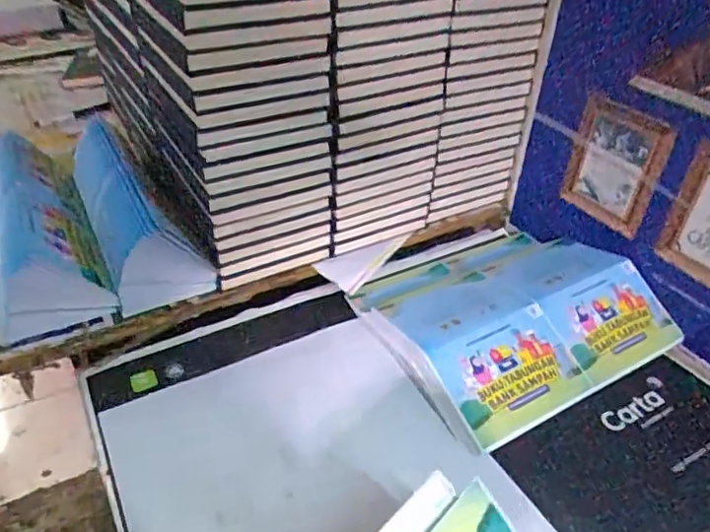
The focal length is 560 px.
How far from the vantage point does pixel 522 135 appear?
0.865 meters

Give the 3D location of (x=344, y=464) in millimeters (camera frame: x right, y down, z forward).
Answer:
(-10, 196, 555)

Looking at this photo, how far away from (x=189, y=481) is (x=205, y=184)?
29.9 cm

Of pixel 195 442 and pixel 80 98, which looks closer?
pixel 195 442

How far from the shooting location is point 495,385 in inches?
23.35

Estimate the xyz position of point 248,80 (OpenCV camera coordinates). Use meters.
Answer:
(-0.108, -0.188, 0.569)

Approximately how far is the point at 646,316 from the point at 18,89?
132.3 centimetres

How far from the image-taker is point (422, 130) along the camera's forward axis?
737 millimetres

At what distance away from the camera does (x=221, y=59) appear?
0.558 meters

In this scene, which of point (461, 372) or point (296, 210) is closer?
point (461, 372)

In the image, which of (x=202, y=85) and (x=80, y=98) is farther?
(x=80, y=98)

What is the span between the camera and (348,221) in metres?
0.742

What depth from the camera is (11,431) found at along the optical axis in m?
1.567

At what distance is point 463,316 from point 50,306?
45.5 centimetres

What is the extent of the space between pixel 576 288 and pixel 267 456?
0.412 metres

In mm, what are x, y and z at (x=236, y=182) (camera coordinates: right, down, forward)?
(-130, -91, 615)

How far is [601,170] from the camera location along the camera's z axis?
755 millimetres

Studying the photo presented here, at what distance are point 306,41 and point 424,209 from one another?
0.310m

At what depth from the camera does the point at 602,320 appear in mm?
674

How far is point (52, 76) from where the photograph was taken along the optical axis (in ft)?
4.241

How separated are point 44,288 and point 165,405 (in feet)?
0.580

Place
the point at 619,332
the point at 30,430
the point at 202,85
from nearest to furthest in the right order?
1. the point at 202,85
2. the point at 619,332
3. the point at 30,430

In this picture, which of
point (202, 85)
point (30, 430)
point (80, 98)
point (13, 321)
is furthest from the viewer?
point (30, 430)
